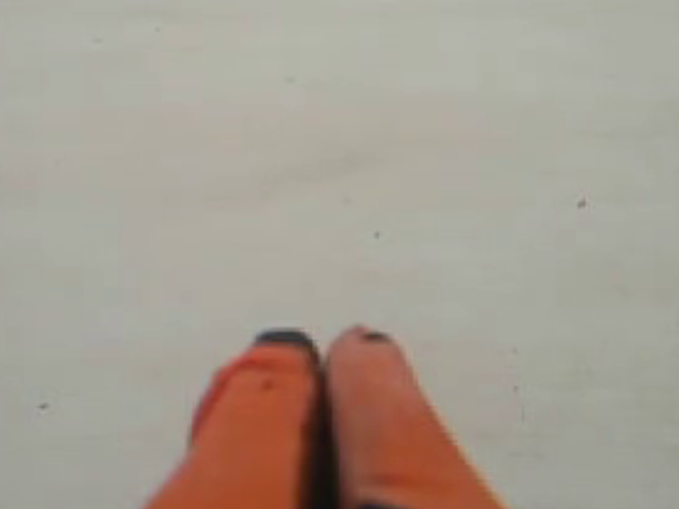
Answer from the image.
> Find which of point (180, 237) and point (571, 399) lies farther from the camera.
point (180, 237)
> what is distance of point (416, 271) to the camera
45.7 centimetres
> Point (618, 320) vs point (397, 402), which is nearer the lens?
point (397, 402)
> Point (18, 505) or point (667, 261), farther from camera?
point (667, 261)
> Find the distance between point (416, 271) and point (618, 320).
7.5 centimetres
